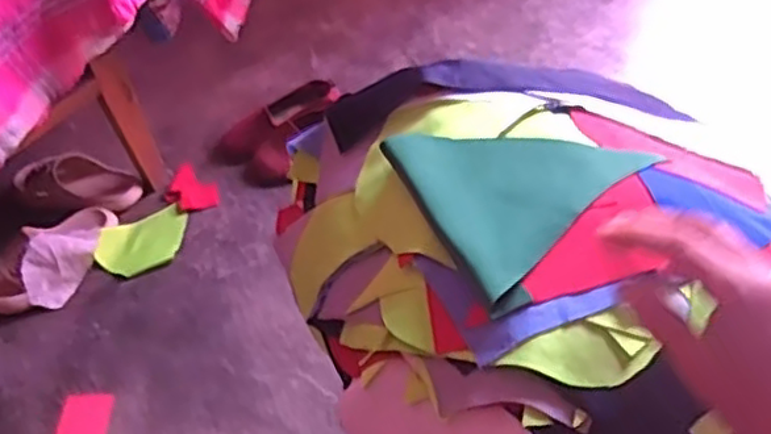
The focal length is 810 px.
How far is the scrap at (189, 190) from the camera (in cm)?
120.6
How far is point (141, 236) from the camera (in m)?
1.120
